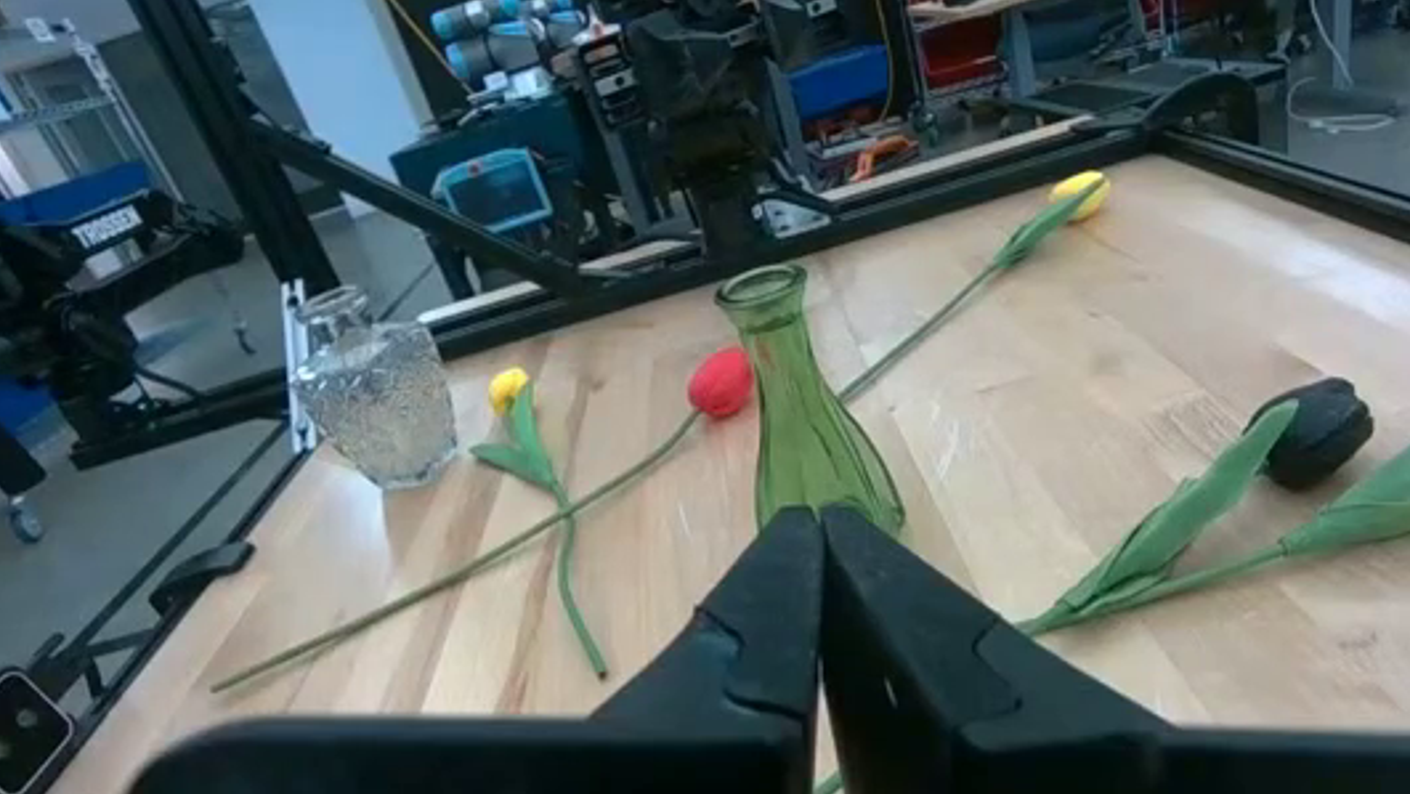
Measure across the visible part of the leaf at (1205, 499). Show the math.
True size ~ 9.4 cm
Edges: (1100, 599), (1291, 419)
Size in the image = sqrt((1291 - 1100)**2 + (599 - 419)**2) = 262 px
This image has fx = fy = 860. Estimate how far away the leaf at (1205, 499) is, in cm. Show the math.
Depth = focal length * true size / size in the image = 860 * 9.4 / 262 = 30.9 cm
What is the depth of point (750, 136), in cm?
68.9
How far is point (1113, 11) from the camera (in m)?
3.324
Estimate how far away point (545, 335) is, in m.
0.743
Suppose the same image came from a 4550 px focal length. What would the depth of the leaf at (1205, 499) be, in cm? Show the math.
Depth = focal length * true size / size in the image = 4550 * 9.4 / 262 = 163.2 cm
